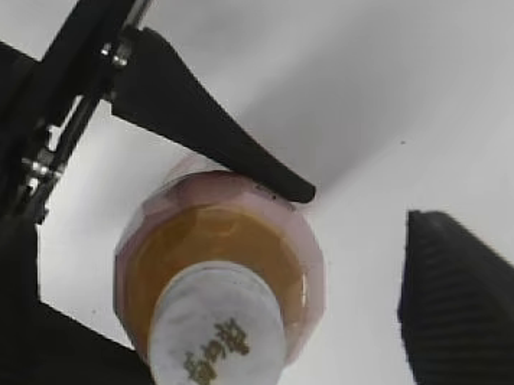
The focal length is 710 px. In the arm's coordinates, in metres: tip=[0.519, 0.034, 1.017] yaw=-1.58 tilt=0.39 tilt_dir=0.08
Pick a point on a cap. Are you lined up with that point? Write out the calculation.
Cap: pixel (214, 345)
Where the gripper would land: (231, 200)
Error right in the image ≈ -0.003 m
Error up in the image ≈ -0.023 m
Image right, in the arm's axes = (cos(yaw), sin(yaw)) = (cos(-1.58), sin(-1.58)) = (-0.009, -1.000)
Image up, in the arm's axes = (-sin(yaw), cos(yaw)) = (1.000, -0.009)
Move = error right · image right + error up · image up = -0.003 · (-0.009, -1.000) + (-0.023) · (1.000, -0.009) = (-0.023, 0.003) m
Target = tip + move = (0.519, 0.034) + (-0.023, 0.003) = (0.496, 0.037) m
Distance to move = √((-0.023)² + 0.003²) = 0.023 m
Lined up (within 0.02 m)? 0.023 ≥ 0.02, so no
